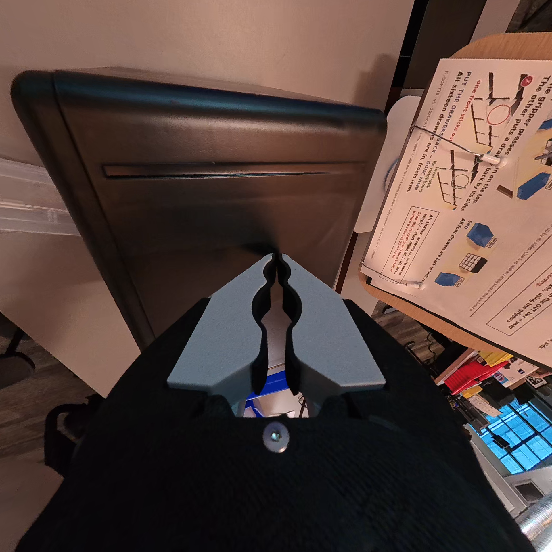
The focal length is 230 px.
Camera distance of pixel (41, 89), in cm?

Approx. 7.5 centimeters.

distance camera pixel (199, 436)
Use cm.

Approx. 5.0 centimeters.

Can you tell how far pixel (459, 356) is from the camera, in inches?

Approx. 68.6 inches.

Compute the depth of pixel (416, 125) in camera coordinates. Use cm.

Approx. 25.9 centimeters.

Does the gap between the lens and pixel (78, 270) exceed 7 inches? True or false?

True.

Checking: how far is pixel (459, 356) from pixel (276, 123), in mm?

Approx. 2245 millimeters.

